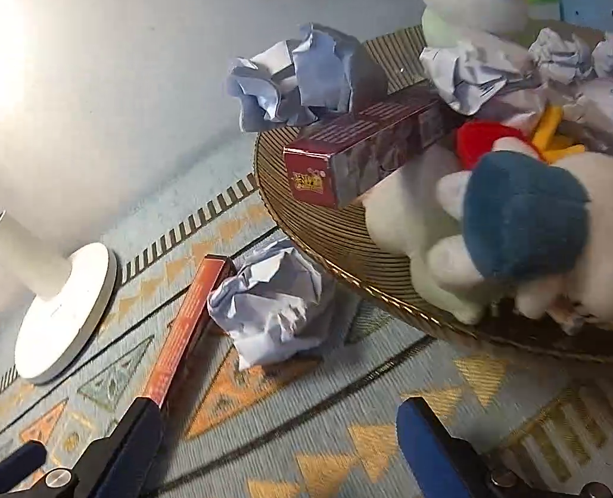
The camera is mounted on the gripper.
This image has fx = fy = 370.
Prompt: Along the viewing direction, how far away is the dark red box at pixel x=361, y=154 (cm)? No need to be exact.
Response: 11 centimeters

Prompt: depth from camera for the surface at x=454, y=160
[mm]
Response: 141 millimeters

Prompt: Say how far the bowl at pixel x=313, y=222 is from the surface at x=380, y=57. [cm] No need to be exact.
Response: 17 centimeters

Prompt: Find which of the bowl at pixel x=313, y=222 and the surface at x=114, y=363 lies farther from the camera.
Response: the surface at x=114, y=363

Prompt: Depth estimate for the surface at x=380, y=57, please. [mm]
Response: 235 millimeters

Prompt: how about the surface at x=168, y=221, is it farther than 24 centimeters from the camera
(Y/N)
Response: Y

